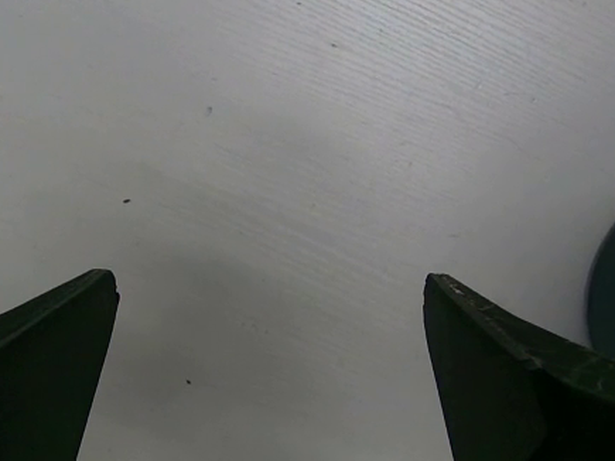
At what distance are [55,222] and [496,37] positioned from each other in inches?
10.25

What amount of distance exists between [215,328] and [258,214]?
7.1 cm

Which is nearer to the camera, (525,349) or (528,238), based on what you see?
(525,349)

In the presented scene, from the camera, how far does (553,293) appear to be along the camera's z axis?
1.057 ft

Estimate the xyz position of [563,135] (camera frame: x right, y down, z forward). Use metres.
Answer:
(0.139, -0.052, 0.306)

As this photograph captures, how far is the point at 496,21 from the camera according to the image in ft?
0.962

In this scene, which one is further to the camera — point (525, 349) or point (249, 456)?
point (249, 456)

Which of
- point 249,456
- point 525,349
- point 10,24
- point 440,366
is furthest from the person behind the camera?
point 249,456

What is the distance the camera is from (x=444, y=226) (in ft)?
1.026

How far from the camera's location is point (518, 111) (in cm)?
30.2

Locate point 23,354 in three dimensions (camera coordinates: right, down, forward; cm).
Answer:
(-5.2, 2.3, 9.9)

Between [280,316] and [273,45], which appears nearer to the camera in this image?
[273,45]

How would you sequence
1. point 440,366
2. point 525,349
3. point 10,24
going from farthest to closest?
point 10,24 → point 440,366 → point 525,349

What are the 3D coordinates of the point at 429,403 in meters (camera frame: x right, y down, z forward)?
(0.072, 0.103, 0.333)

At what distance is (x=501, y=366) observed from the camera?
95 mm

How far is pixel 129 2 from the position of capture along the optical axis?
0.932 ft

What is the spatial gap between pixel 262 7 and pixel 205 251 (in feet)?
0.441

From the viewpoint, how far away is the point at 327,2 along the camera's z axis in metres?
0.288

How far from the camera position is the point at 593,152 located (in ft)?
1.011

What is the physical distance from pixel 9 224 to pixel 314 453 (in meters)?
0.223

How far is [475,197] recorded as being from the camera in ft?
1.018

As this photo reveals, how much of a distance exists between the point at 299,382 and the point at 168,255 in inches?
4.18

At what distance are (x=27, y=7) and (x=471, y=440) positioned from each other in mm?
295
